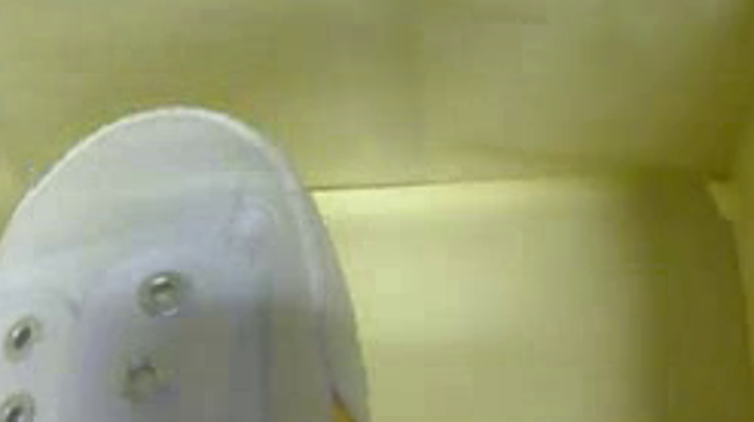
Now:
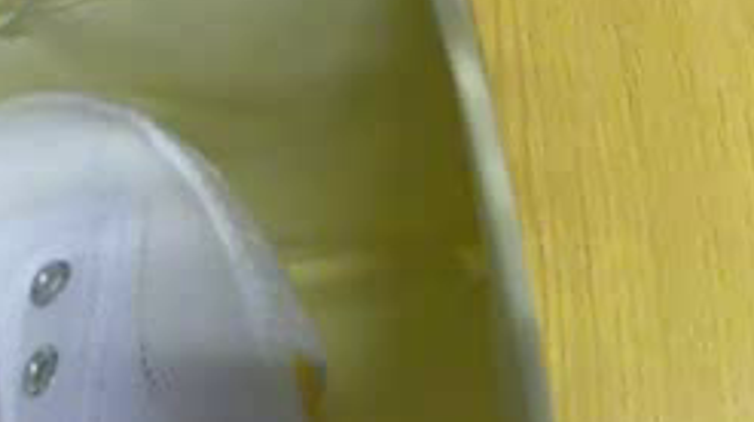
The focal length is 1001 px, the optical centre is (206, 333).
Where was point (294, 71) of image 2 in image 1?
out of view
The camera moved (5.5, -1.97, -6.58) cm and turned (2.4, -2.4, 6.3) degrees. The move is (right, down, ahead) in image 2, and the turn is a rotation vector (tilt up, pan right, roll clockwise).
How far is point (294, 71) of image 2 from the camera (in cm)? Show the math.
Same point in image 1: out of view, so can't triangulate
Depth ≈ 21.8 cm
